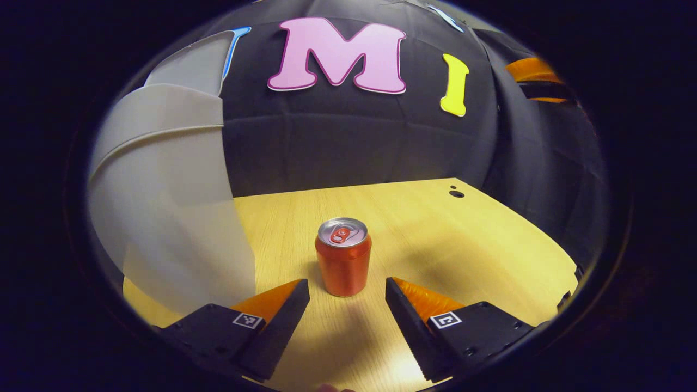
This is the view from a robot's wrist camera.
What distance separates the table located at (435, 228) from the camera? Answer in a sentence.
The table located at (435, 228) lies at roughly 36.0 cm from the camera.
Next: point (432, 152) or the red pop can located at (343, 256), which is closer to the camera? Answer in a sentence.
Between point (432, 152) and the red pop can located at (343, 256), the one closer to the camera is the red pop can located at (343, 256).
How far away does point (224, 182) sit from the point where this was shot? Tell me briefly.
The camera is separated from point (224, 182) by 18.4 cm.
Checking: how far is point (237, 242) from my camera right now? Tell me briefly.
The range from the camera to point (237, 242) is 20.1 cm.
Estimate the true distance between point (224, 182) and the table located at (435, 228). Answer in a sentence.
The segment joining point (224, 182) and the table located at (435, 228) has a length of 41.5 cm.
